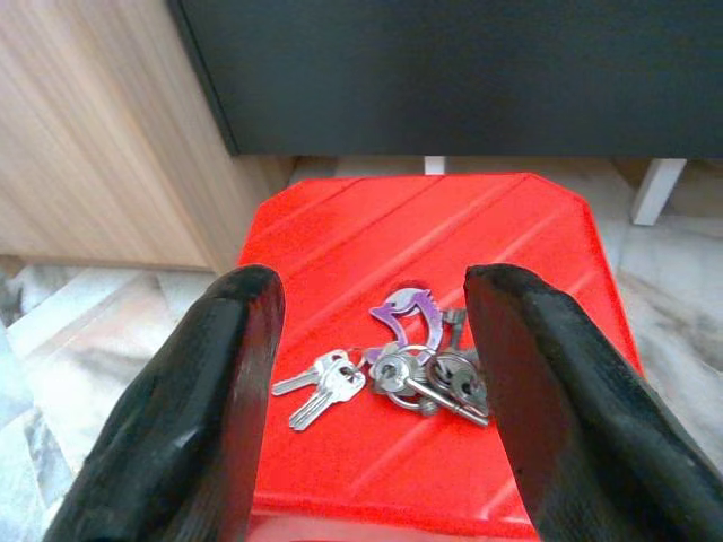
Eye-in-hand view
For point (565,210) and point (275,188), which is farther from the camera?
point (275,188)

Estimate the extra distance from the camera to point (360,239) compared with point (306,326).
0.046 m

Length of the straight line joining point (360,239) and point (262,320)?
0.269 m

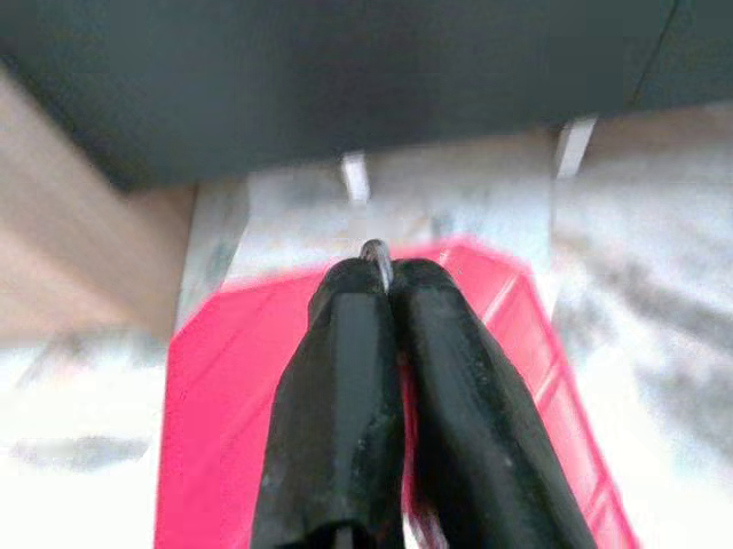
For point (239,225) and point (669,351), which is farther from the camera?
point (239,225)

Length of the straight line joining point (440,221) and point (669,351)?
0.424 m

